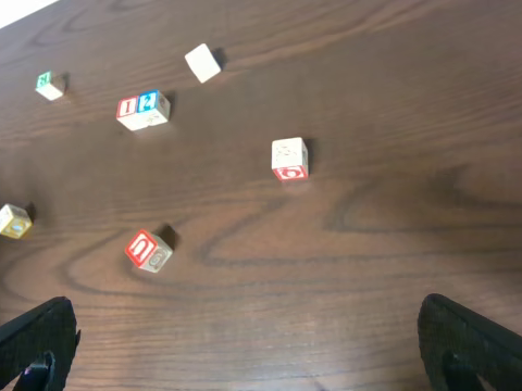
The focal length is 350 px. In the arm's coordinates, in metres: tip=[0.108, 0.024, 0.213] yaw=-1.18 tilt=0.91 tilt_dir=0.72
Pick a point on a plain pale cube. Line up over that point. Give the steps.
Plain pale cube: pixel (202, 63)
Going straight down, the gripper lands at: (348, 342)
Offset right in the picture ≈ -0.138 m
Offset up in the picture ≈ 0.322 m
Picture right, in the arm's axes = (cos(yaw), sin(yaw)) = (cos(-1.18), sin(-1.18)) = (0.381, -0.925)
Picture up, in the arm's axes = (-sin(yaw), cos(yaw)) = (0.925, 0.381)
Move = offset right × picture right + offset up × picture up = -0.138 × (0.381, -0.925) + 0.322 × (0.925, 0.381) = (0.245, 0.250) m
Target = tip + move = (0.108, 0.024) + (0.245, 0.250) = (0.353, 0.274) m
Distance to move = √(0.245² + 0.250²) = 0.350 m
Lined up to begin with (within 0.02 m)? 0.350 ≥ 0.02, so no
